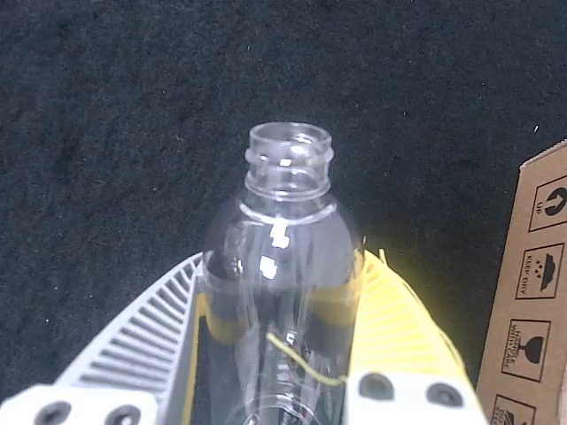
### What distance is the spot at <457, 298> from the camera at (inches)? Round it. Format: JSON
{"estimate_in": 7}

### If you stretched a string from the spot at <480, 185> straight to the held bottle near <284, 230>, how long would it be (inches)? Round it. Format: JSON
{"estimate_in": 5}

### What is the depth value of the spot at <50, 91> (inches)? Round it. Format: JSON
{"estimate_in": 7}

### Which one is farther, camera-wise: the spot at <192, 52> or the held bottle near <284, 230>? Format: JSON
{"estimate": "spot at <192, 52>"}

